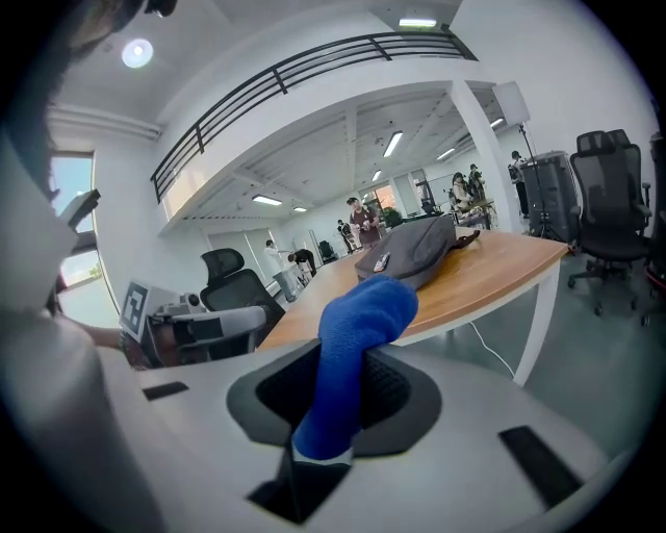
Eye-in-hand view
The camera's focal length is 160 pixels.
Point to a blue cloth, then give the depth in m. (Use 'None' if it's out of view.)

(x=359, y=311), 0.10 m

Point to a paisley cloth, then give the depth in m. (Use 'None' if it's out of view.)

None

